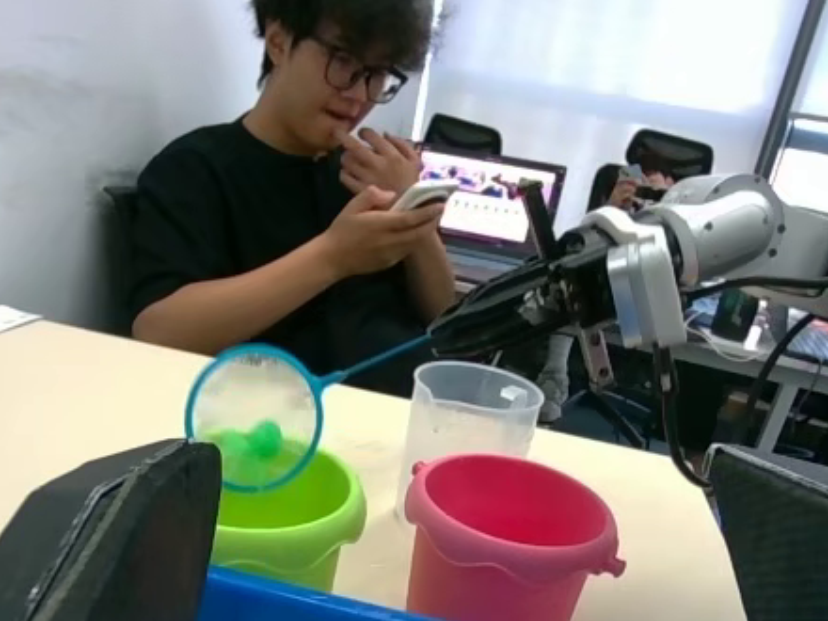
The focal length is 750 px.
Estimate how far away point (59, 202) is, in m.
0.980
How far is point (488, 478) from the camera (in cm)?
45.4
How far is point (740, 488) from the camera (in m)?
0.092
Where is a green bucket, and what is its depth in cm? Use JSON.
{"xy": [285, 533], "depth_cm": 34.1}
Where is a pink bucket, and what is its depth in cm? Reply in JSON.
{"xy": [480, 548], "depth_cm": 37.1}
